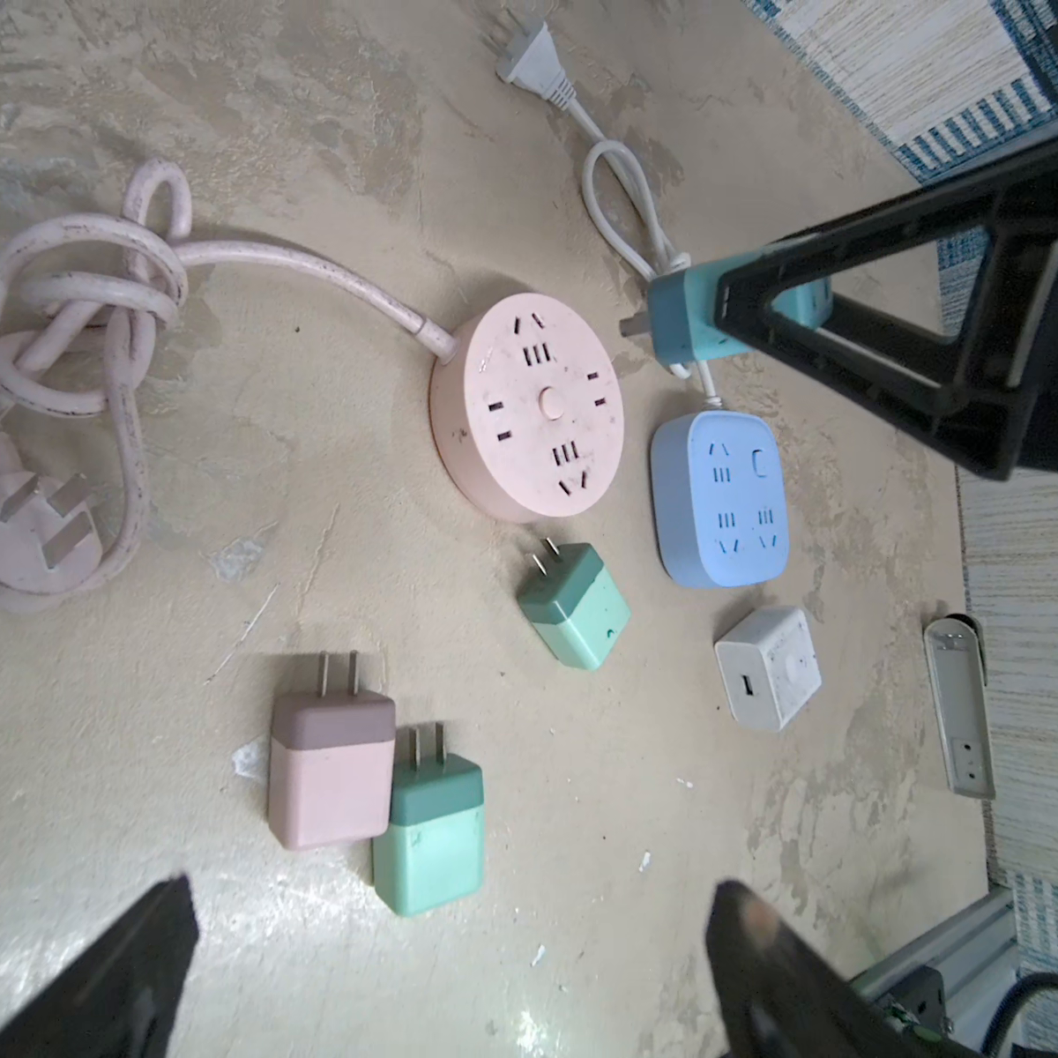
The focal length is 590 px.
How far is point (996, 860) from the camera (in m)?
0.612
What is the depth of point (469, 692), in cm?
27.3
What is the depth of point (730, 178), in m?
0.445
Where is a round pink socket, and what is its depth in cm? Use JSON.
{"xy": [524, 398], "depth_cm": 27.0}
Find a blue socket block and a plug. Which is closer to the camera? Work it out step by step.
Blue socket block: pixel (718, 487), depth ~ 34.4 cm
Plug: pixel (336, 733), depth ~ 20.9 cm
Comparison: 20.9 < 34.4
Answer: plug
